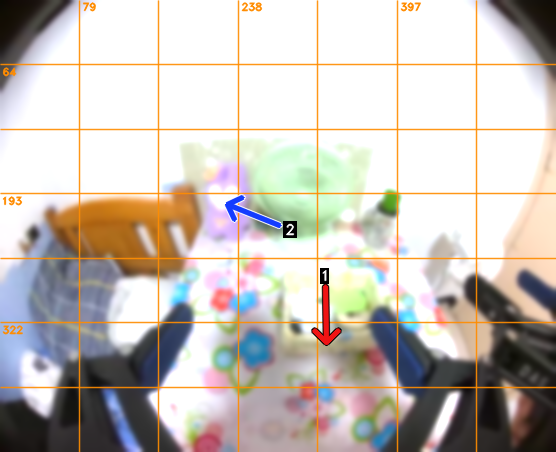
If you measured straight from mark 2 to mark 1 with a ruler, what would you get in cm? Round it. A string stretched from mark 2 to mark 1 would measure 43 centimetres.
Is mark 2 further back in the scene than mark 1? yep
